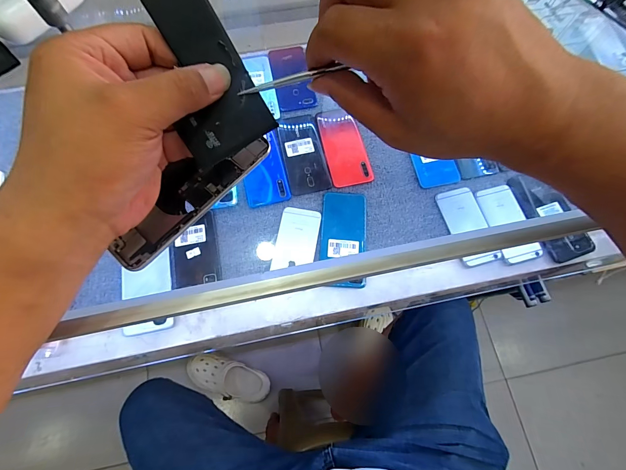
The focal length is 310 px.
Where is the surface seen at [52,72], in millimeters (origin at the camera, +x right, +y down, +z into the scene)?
(-128, -80, 151)

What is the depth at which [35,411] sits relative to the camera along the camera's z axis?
1007mm

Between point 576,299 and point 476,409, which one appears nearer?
point 476,409

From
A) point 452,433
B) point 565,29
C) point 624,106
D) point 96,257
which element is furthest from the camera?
point 452,433

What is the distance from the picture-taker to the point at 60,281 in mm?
174

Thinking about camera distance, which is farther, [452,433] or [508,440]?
[508,440]

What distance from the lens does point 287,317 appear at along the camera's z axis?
0.480 m

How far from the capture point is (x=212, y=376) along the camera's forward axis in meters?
0.985

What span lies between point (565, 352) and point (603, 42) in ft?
3.712

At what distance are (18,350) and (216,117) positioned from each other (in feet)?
0.572

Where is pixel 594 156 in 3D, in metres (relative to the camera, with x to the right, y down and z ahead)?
(0.144, -0.040, 0.158)

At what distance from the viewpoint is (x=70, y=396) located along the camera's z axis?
1.020 m

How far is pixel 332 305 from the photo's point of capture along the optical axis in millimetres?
485

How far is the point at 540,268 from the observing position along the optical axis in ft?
1.660

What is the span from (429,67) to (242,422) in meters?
1.080

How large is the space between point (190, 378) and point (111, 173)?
1.009m

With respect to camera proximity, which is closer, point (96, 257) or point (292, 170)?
point (96, 257)

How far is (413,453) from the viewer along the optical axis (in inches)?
19.12

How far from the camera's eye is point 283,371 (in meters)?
1.021

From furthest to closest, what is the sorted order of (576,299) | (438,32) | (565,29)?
(576,299), (565,29), (438,32)

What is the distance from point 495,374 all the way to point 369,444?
0.777m

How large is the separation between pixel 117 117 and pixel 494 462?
65.2 centimetres

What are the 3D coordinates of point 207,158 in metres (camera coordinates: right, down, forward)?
(-0.070, -0.051, 0.205)
